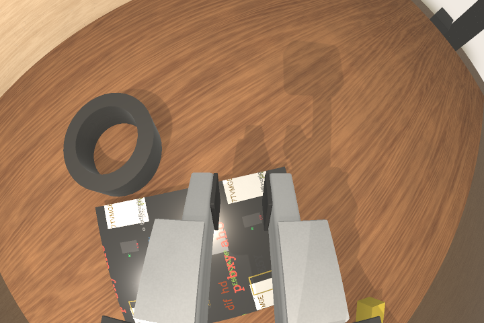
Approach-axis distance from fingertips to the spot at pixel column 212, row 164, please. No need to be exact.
4 in

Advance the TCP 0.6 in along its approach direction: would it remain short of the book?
Yes

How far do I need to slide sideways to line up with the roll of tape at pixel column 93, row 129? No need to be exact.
7 in left

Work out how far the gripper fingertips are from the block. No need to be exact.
10 in

